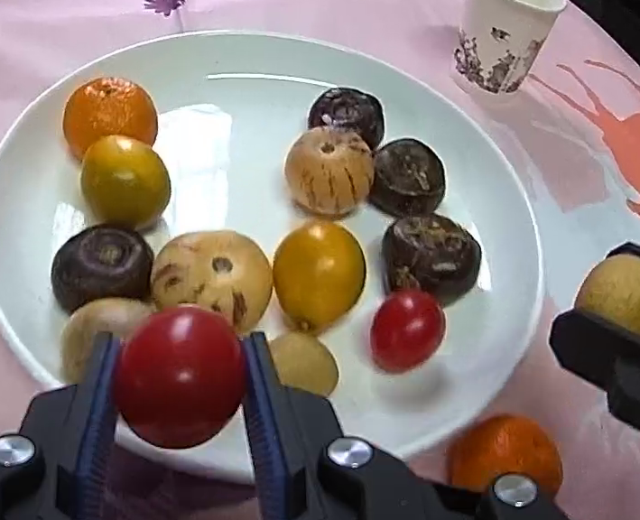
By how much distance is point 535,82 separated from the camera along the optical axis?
391 mm

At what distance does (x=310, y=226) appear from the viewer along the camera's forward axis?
0.213m

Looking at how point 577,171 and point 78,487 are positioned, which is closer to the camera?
point 78,487

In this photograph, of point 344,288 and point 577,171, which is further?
point 577,171

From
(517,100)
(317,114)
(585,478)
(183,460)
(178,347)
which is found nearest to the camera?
(178,347)

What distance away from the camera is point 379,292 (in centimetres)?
24.6

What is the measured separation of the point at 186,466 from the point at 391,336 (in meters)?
0.091

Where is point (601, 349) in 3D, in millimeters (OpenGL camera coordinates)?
(69, -22, -121)

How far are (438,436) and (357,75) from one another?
21.5cm

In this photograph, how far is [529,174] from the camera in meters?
0.323

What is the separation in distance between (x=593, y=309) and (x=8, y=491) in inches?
5.13

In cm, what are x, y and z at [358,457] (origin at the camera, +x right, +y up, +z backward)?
(0.7, -3.1, -8.4)

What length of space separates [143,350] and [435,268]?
0.498 ft

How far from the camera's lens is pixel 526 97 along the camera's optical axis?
1.231 ft

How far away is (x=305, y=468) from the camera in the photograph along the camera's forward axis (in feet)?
0.277

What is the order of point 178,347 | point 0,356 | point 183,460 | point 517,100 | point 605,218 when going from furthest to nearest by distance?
point 517,100
point 605,218
point 0,356
point 183,460
point 178,347

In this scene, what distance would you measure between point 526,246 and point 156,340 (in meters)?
0.195

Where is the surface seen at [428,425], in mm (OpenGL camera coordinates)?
(39, -57, -184)

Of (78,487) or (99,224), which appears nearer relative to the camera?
(78,487)

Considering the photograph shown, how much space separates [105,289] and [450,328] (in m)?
0.145

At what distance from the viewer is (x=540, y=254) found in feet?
0.788

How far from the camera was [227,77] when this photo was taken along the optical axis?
0.302 metres

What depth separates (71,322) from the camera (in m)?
0.168
